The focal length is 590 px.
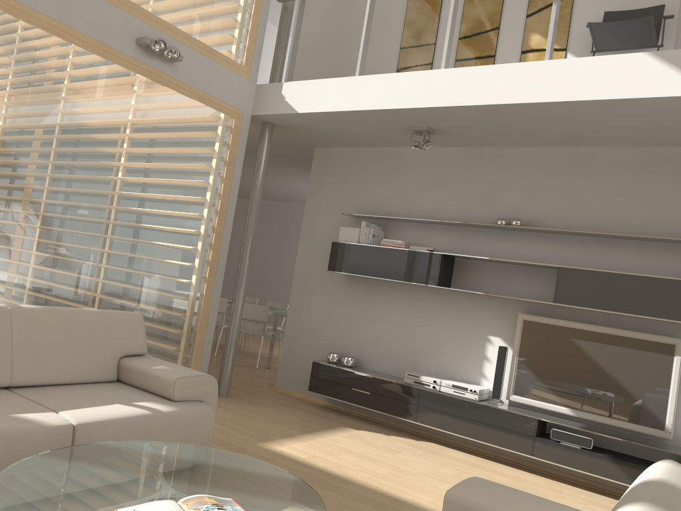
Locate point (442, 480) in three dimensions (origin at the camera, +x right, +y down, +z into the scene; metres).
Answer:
(0.71, 1.57, 4.12)

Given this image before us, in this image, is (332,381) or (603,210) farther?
(332,381)

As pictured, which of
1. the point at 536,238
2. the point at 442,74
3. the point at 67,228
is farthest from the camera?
the point at 536,238

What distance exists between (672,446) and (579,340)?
3.17ft

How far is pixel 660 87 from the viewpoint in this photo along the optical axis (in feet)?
12.1

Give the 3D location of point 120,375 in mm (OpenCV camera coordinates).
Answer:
(-1347, 736, 3614)

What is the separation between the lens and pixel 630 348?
448 cm

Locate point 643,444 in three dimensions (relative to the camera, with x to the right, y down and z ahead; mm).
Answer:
(2149, 1338, 4185)

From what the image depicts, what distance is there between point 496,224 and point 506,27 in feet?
6.17

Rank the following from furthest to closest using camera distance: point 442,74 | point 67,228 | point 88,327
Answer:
point 442,74, point 67,228, point 88,327

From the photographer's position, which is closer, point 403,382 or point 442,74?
point 442,74

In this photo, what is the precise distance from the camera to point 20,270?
157 inches

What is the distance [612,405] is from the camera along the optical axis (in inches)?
177

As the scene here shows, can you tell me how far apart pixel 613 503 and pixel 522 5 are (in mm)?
4256

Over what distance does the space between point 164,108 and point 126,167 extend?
0.61 m

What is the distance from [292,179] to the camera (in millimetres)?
8897

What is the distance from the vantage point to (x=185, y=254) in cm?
515

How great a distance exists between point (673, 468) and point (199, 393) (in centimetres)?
253

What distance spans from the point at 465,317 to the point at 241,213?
25.7ft

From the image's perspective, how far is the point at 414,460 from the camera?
453cm

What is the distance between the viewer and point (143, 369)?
3510 mm

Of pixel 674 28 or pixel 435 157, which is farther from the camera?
pixel 435 157

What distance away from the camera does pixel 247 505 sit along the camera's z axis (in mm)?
2184
